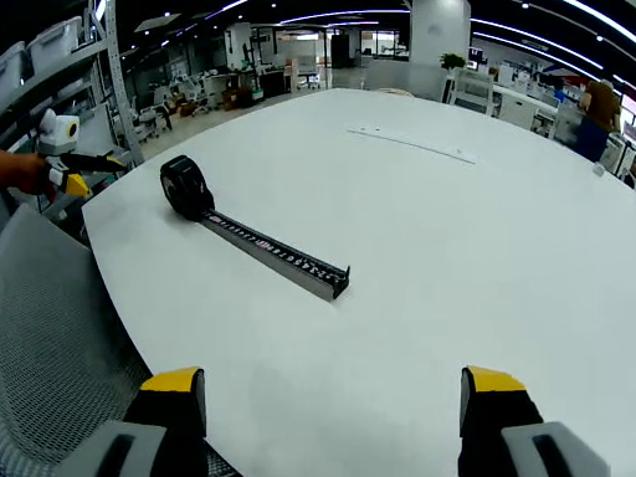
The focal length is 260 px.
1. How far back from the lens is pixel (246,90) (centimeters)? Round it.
450 cm.
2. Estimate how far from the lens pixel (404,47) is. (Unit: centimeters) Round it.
476 cm.
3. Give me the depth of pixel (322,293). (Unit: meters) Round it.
0.24 m.
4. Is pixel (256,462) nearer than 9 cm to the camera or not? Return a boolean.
False
